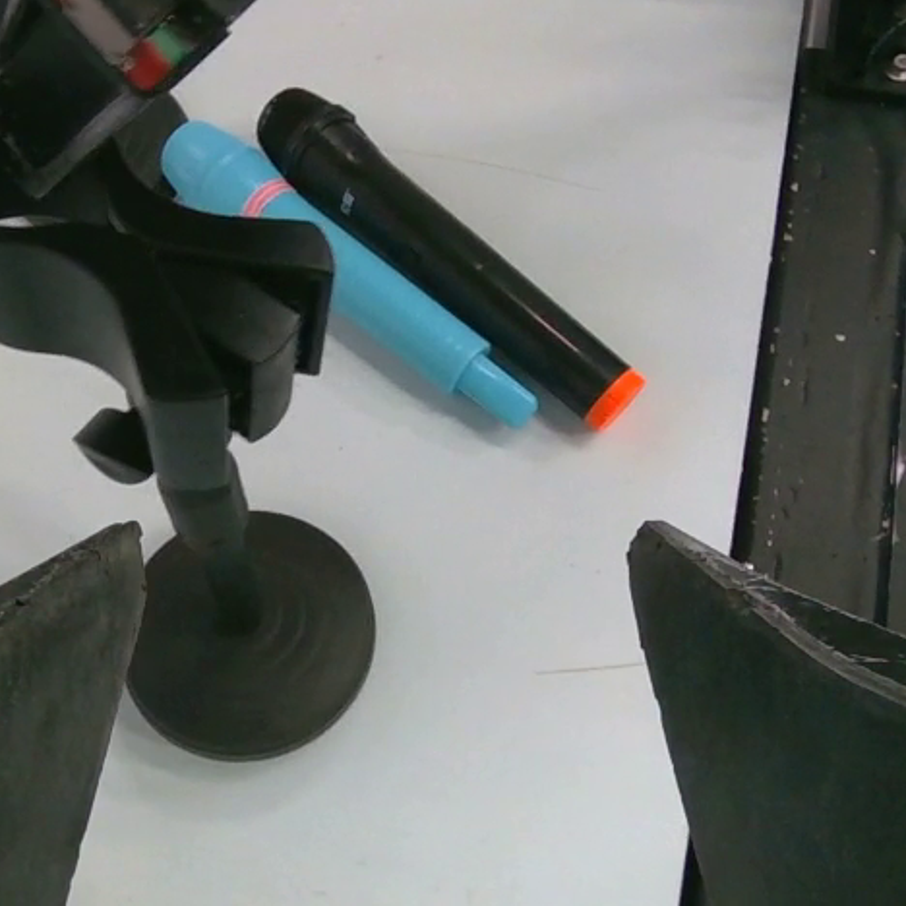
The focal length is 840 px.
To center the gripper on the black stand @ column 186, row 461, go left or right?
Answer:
Left
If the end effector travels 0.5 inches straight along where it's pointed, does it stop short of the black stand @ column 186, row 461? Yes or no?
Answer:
Yes
